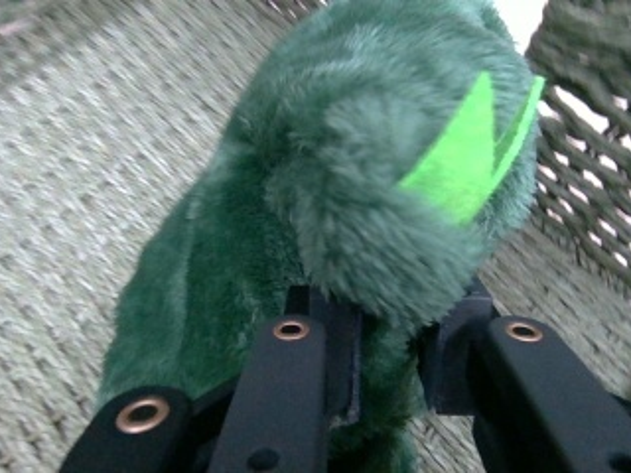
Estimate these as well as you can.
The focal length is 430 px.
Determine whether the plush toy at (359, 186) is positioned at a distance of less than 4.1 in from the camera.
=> yes
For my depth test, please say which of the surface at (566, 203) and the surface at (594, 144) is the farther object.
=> the surface at (566, 203)
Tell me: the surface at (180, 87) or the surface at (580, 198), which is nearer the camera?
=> the surface at (580, 198)
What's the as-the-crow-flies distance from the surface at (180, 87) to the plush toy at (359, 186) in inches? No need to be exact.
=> approximately 7 in
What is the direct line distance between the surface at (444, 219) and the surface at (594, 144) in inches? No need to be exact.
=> approximately 3 in
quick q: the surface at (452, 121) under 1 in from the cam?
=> no
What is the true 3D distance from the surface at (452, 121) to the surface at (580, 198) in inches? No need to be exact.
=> approximately 4 in
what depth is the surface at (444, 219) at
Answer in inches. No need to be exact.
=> approximately 3 in
